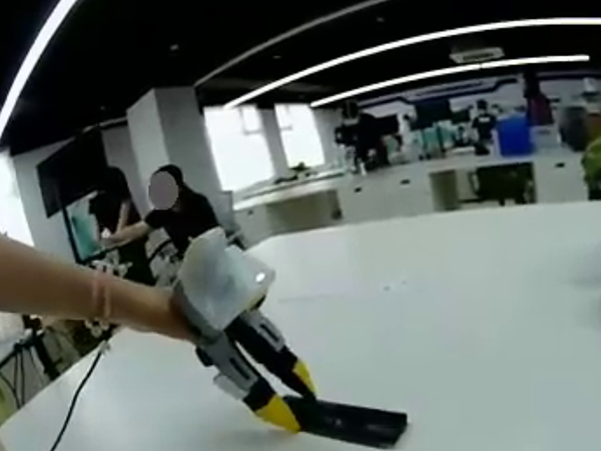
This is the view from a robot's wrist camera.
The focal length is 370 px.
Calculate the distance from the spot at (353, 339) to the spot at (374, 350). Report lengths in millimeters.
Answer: 48 mm.
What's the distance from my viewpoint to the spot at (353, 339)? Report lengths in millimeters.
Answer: 485 mm.
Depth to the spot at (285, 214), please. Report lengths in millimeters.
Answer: 3095 mm.
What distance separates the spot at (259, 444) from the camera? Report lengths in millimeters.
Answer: 330 mm.
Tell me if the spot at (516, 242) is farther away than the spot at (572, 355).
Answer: Yes.
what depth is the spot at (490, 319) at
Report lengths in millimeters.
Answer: 424 mm.
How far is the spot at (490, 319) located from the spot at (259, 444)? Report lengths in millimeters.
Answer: 328 mm.
